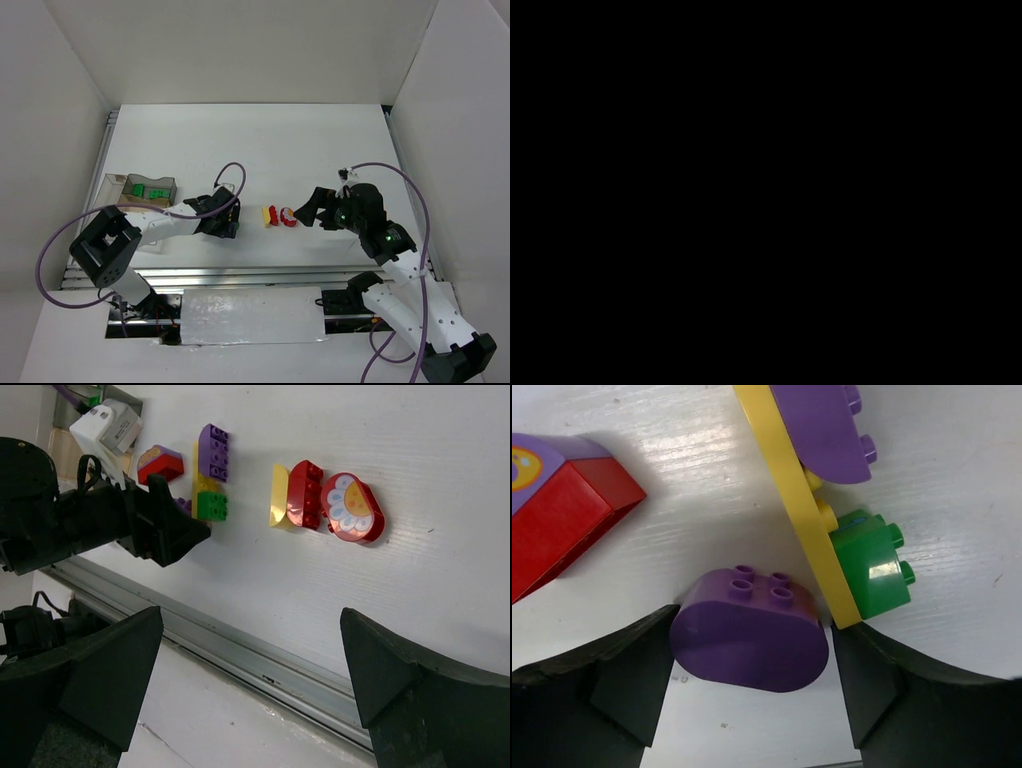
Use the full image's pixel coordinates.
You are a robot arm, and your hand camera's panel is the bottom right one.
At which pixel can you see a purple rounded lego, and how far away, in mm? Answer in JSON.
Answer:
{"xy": [750, 641], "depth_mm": 120}

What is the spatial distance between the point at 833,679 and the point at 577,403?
0.169 metres

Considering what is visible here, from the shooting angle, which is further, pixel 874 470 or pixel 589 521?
pixel 874 470

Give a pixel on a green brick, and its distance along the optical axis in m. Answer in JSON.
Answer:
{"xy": [870, 565], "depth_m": 0.111}

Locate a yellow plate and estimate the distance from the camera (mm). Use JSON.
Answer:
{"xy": [791, 489], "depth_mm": 100}

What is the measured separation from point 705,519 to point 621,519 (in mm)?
36

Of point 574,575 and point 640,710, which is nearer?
point 640,710

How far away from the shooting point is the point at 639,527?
0.136 meters

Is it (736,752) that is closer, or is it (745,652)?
(745,652)

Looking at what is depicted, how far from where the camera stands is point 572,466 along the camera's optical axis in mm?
97

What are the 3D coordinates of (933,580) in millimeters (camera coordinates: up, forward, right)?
(0, 145, 77)

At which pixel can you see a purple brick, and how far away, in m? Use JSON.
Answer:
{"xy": [819, 425], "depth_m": 0.093}

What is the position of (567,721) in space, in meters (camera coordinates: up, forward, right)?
(-0.031, 0.067, -0.043)

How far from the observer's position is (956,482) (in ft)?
0.418

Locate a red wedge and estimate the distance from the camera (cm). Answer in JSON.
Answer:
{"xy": [568, 512], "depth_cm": 10.2}

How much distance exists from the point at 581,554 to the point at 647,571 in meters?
0.029

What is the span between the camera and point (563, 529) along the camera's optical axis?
0.104 metres

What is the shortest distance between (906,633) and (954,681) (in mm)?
98

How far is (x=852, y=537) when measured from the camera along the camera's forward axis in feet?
0.363

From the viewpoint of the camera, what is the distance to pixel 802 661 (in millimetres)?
124

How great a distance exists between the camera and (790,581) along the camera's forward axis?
141 millimetres

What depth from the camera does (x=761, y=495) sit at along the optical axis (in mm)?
130
